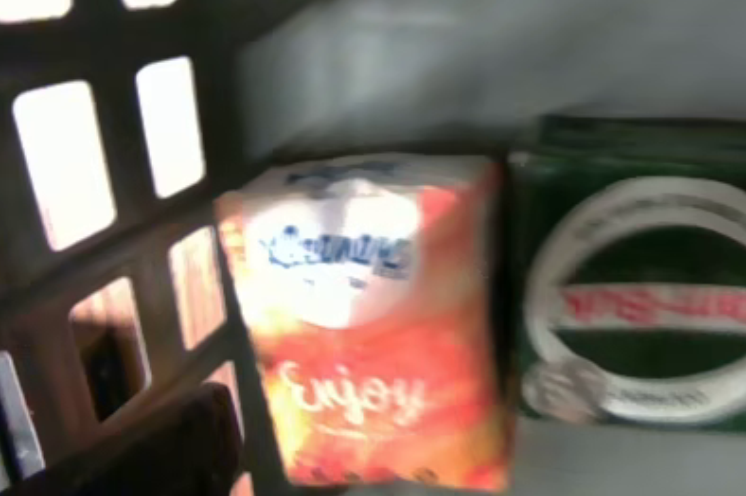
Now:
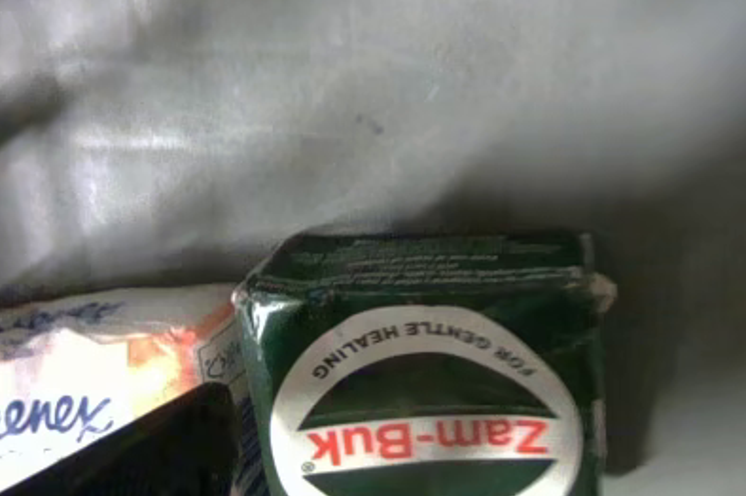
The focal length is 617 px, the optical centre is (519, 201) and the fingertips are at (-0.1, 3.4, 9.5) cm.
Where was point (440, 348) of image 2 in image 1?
[699, 221]
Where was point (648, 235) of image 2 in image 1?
out of view
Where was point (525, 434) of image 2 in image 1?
out of view
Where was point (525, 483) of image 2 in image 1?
out of view
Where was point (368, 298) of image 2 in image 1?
[637, 167]
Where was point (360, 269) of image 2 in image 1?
[626, 143]
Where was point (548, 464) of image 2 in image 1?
out of view
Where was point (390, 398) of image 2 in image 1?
[644, 264]
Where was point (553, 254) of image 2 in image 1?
out of view
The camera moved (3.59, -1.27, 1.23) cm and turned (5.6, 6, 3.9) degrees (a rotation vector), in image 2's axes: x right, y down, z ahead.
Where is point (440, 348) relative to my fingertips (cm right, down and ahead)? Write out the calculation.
In image 1: (699, 221)
Lens distortion: small
Without the rotation = (699, 221) rotated by (-5.6, -6, -3.9) degrees = (635, 271)
Disparity in x = 635 - 440 = 195 px
Pixels from centre = 635 - 519 = 116 px
Depth = (focal length * move right - pixels from centre * move ahead) / disparity = (617 * 3.59 - 116 * 1.23) / 195 = (2215.03 - 142.68) / 195 = 2072.35 / 195 = 10.6 cm
Right of the camera = (x - centre x) * depth / focal length = (440 - 519) * 10.6 / 617 = -1.4 cm
Down from the camera = (y - centre y) * depth / focal length = (348 - 201) * 10.6 / 617 = 2.5 cm
Offset = (right, down, depth) - fingertips = (-1.4, 2.5, 10.6) - (-0.1, 3.4, 9.5) = (-1.3, -0.9, 1.1) cm
Would the fingertips close on that exact spot? maybe
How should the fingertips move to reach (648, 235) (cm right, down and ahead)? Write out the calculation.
In image 1: out of view, so can't triangulate
Estimated depth: about 13.1 cm
Right of the camera = (x - centre x) * depth / focal length = (648 - 519) * 13.1 / 617 = 2.7 cm
Down from the camera = (y - centre y) * depth / focal length = (235 - 201) * 13.1 / 617 = 0.7 cm
Offset = (right, down, depth) - fingertips = (2.7, 0.7, 13.1) - (-0.1, 3.4, 9.5) = (2.8, -2.7, 3.6) cm
Would the fingertips close on that exact spot? no
